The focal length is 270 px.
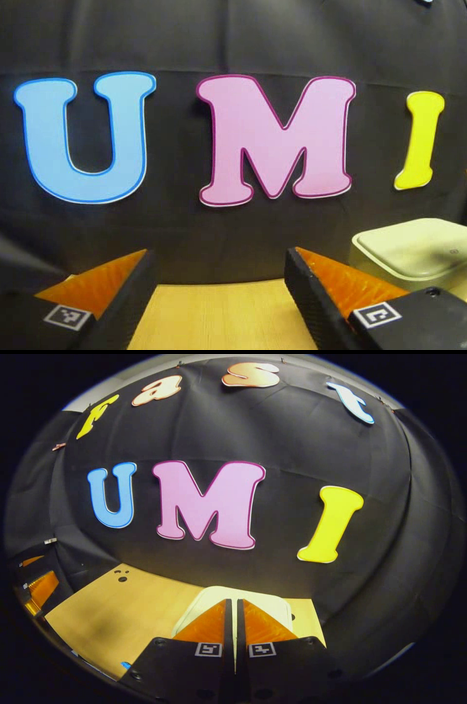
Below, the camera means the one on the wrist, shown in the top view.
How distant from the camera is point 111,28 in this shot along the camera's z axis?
0.45 metres

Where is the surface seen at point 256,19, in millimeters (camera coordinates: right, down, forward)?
(56, -374, 488)

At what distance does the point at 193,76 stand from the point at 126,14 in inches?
9.10

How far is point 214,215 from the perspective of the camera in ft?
1.95

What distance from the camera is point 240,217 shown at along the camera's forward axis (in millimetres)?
597

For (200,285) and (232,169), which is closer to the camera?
(232,169)

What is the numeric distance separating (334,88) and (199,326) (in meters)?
0.68

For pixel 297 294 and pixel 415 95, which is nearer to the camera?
pixel 297 294

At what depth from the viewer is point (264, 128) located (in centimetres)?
53.5

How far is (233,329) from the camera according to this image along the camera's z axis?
1.699 feet

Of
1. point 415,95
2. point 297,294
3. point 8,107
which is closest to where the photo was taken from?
point 297,294

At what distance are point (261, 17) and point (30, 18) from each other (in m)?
0.58

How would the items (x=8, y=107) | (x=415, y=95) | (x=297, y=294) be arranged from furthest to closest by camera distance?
(x=415, y=95) → (x=8, y=107) → (x=297, y=294)

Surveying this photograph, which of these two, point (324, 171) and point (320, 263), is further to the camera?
point (324, 171)

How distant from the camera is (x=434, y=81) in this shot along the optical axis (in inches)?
22.85

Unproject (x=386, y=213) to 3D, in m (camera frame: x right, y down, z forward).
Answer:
(0.413, 0.137, 0.645)

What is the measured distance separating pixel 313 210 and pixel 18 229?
77.2cm

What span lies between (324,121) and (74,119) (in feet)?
1.78

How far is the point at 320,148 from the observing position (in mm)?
561

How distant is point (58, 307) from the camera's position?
0.07 meters

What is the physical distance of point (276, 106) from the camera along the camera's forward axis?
0.53 meters

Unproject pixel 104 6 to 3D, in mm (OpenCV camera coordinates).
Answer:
(-287, -415, 435)

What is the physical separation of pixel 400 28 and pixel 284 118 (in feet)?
1.55
